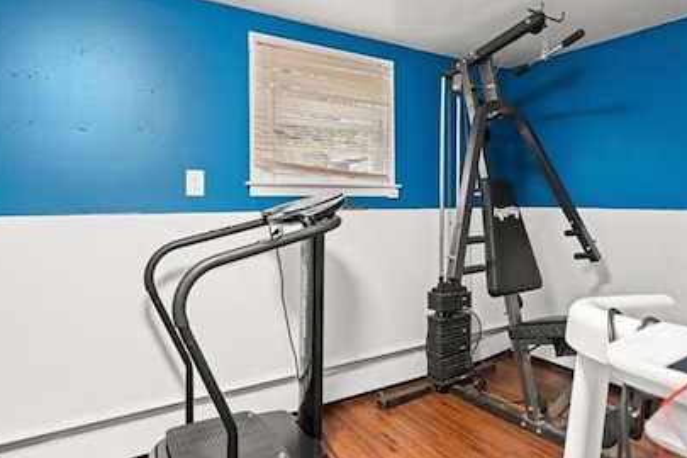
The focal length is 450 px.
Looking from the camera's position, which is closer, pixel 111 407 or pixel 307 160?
pixel 111 407

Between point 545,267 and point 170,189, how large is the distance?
233cm

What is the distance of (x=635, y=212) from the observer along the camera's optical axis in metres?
2.35

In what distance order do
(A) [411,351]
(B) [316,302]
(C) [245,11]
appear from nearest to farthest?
1. (B) [316,302]
2. (C) [245,11]
3. (A) [411,351]

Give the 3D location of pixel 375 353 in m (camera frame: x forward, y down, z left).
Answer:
(2.71, 0.72, -0.21)

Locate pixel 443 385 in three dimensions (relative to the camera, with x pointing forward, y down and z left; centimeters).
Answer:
(248, 85, -57)

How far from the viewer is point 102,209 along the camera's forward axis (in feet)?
7.06

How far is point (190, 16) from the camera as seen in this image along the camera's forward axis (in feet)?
7.41

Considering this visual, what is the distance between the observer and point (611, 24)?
2311 millimetres

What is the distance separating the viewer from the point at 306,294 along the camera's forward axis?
6.20ft

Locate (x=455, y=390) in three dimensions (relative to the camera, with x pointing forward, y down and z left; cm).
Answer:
(257, 92, -66)

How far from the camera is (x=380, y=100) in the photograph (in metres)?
2.78

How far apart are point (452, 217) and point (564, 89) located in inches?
46.8

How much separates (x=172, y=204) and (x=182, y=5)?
0.95 m

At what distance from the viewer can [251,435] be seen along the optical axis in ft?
6.13

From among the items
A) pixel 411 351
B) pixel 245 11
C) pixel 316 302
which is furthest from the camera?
pixel 411 351

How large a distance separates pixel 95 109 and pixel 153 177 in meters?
0.36

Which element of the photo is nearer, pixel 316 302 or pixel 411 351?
pixel 316 302

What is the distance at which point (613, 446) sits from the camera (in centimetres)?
197

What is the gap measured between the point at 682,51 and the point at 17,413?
11.5 feet

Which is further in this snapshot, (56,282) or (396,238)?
(396,238)

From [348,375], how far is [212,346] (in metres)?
0.80

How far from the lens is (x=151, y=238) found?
2.13 meters
